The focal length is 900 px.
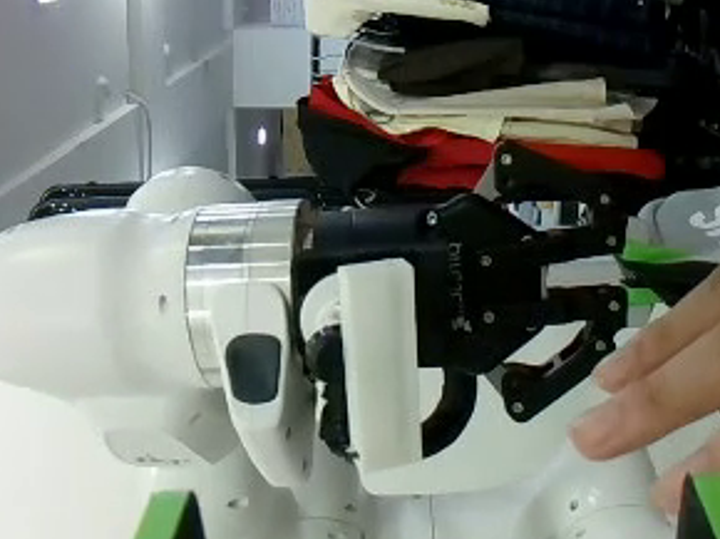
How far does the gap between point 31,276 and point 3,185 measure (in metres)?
2.609

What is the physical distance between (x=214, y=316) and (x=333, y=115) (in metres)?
1.707

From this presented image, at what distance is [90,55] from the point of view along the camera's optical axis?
3.628 m

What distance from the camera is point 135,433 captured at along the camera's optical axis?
458 mm

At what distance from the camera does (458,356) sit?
399 millimetres

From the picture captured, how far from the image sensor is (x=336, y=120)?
2043 mm

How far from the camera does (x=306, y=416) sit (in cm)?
37.8

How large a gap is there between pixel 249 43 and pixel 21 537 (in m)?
4.607

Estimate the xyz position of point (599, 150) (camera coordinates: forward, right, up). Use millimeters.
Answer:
(1932, 528, 264)

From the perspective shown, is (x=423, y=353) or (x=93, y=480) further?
(x=93, y=480)

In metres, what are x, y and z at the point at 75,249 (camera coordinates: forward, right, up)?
(0.408, -0.133, 0.009)

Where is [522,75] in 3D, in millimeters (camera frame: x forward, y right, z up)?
(1878, 345, 415)

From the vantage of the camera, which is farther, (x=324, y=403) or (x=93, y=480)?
(x=93, y=480)

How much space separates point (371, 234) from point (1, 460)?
1863 mm

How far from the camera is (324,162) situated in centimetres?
209.8

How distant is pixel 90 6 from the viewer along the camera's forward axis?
11.788 feet

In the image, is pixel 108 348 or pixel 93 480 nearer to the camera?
pixel 108 348

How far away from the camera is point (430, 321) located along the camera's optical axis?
1.262ft

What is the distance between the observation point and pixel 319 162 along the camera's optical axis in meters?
2.107

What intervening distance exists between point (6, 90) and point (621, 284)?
2791mm

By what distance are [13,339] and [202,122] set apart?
5.278 m
